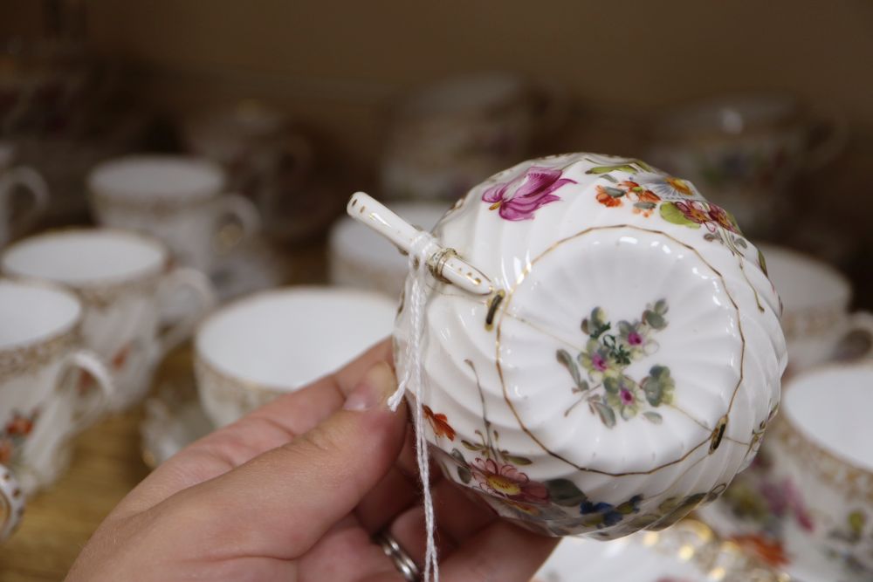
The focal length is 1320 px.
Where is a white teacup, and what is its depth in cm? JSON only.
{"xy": [282, 345], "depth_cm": 45.6}
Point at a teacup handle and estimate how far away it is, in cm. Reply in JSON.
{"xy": [409, 239], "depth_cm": 28.1}
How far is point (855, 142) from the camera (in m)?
0.513
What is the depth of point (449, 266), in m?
0.273
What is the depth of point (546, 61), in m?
0.558
